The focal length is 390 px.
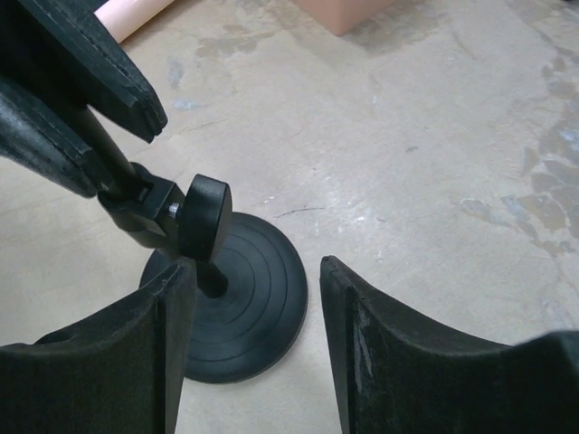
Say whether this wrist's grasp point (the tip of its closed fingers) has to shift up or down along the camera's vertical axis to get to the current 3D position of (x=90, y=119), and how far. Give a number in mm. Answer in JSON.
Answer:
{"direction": "up", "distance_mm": 42}

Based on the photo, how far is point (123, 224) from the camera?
0.13 meters

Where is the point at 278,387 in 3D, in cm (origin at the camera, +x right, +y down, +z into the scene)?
(-0.7, 10.2, 23.3)

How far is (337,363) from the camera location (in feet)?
0.39

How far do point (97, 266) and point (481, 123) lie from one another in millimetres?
302

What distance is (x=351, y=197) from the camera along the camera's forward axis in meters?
0.28

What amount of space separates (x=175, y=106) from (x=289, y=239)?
16.2 centimetres

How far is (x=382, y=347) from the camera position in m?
0.08

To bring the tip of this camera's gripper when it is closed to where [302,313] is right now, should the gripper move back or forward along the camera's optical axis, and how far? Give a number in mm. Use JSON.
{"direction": "forward", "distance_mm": 93}

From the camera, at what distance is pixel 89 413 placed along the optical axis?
0.06 metres

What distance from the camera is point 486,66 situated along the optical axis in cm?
32.2

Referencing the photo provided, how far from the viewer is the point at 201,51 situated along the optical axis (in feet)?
1.19

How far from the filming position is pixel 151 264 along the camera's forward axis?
264mm

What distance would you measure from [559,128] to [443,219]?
0.11 m

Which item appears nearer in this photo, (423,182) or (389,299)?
(389,299)

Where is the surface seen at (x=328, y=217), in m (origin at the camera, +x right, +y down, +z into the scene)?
(0.027, 0.000, 0.278)

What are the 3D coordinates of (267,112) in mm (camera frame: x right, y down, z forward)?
(-19, -85, 323)

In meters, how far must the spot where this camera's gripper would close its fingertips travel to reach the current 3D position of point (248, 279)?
0.10

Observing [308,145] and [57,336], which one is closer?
[57,336]

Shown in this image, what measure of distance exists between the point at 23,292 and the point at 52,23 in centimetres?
26.5

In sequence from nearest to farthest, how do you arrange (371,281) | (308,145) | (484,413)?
1. (484,413)
2. (371,281)
3. (308,145)

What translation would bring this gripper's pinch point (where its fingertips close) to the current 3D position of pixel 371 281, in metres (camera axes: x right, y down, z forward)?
(0.064, 0.024, 0.106)

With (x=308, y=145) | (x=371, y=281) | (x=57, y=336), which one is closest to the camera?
(x=57, y=336)

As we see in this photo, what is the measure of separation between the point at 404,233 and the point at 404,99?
0.375 feet

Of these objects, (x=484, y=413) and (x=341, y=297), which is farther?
(x=341, y=297)

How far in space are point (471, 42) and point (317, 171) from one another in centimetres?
17.4

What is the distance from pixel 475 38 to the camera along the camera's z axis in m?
0.34
